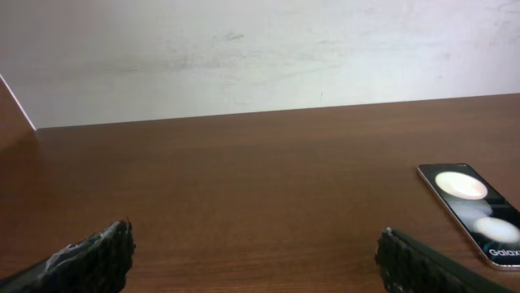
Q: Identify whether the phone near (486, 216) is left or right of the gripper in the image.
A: right
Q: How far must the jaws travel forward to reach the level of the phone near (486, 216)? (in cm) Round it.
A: 16
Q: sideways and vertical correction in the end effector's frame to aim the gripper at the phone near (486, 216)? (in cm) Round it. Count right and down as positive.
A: [26, 13]
